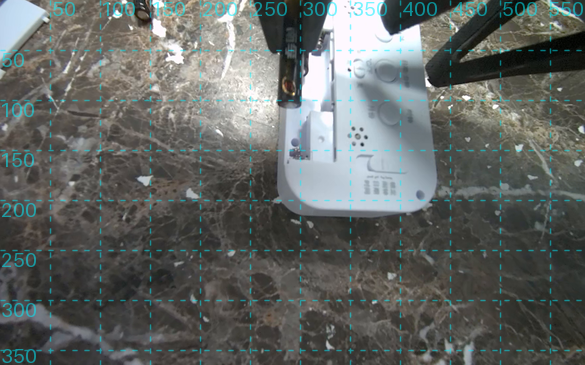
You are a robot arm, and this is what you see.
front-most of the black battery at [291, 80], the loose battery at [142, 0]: the black battery
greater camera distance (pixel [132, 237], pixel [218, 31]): pixel [218, 31]
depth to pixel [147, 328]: 123 mm
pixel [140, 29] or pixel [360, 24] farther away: pixel [140, 29]
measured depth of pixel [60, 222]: 125 mm
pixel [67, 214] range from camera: 126 mm
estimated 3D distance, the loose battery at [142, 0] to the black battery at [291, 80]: 136 mm
